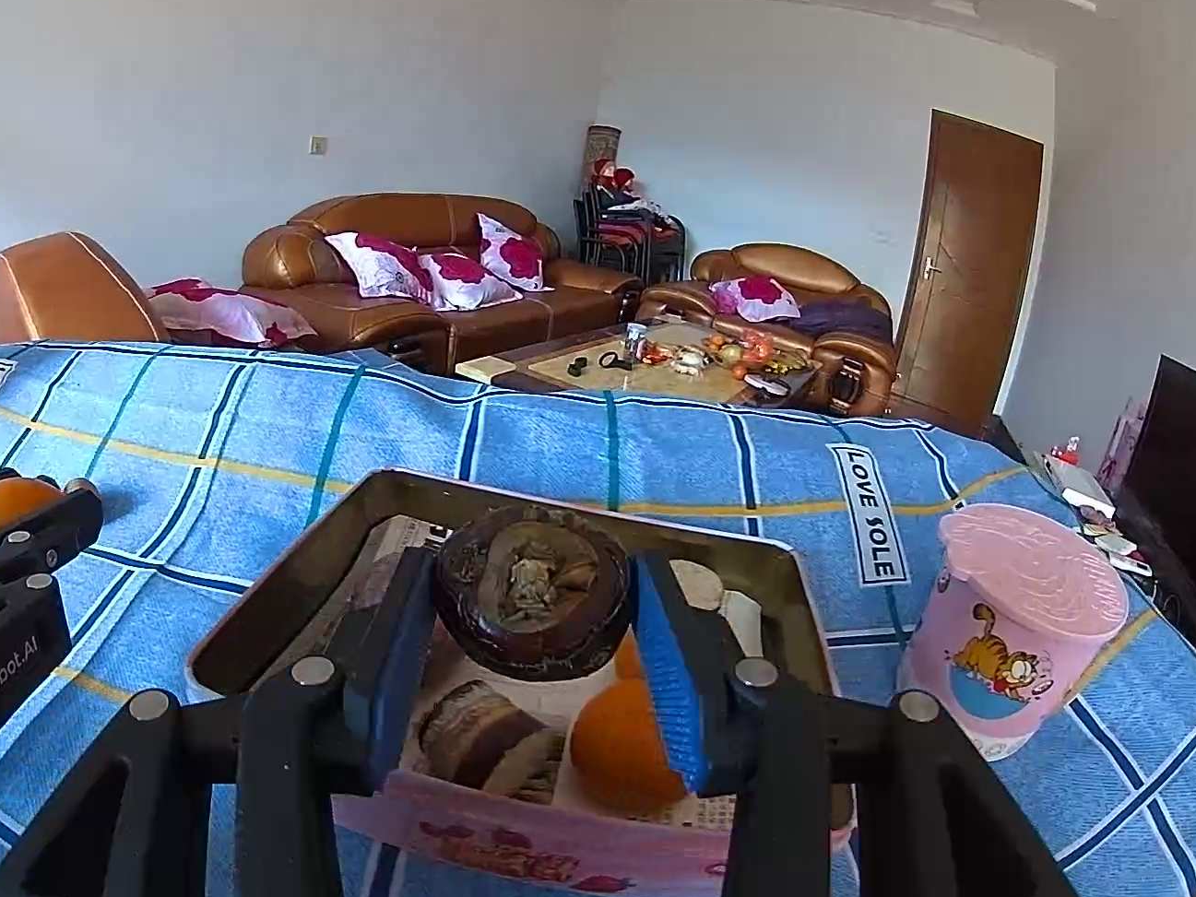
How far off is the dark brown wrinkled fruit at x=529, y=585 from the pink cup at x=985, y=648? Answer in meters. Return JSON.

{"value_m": 0.188}

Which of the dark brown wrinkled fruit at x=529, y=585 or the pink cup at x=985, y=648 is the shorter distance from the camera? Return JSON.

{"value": "dark brown wrinkled fruit"}

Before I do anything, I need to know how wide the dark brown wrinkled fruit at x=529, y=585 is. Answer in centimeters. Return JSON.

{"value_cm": 3.8}

